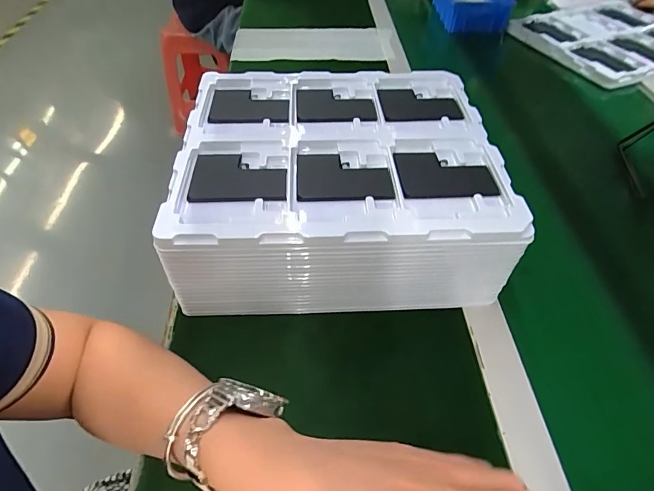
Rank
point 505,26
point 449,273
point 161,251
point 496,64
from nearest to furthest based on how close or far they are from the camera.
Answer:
point 161,251
point 449,273
point 505,26
point 496,64

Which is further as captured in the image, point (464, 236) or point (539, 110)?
point (539, 110)

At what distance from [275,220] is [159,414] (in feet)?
0.569

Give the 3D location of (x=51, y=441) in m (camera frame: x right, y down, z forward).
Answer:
(-0.252, 0.180, 0.375)

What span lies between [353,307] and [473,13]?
76.3cm

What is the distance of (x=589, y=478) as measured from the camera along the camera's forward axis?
49.7 cm

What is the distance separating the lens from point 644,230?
0.579m

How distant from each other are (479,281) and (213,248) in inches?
9.70

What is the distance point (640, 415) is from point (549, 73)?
0.677 m

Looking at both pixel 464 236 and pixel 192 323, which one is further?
pixel 192 323

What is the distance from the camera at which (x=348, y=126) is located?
452 millimetres

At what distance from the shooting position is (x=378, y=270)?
0.369m

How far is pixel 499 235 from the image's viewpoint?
1.121ft

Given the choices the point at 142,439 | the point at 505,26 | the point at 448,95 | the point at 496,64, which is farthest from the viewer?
the point at 496,64

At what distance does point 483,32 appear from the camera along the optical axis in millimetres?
881

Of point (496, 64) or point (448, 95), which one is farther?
point (496, 64)

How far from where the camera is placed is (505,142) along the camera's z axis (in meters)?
1.063

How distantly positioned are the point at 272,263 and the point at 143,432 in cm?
16.1

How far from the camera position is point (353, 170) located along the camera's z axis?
0.401 m

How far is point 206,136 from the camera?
42.1cm

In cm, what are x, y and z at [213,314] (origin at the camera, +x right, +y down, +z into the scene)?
(-11.5, 7.0, 41.2)

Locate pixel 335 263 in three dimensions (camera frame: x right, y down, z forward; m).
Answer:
(0.007, 0.015, 0.357)

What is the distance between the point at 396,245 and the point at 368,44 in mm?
699
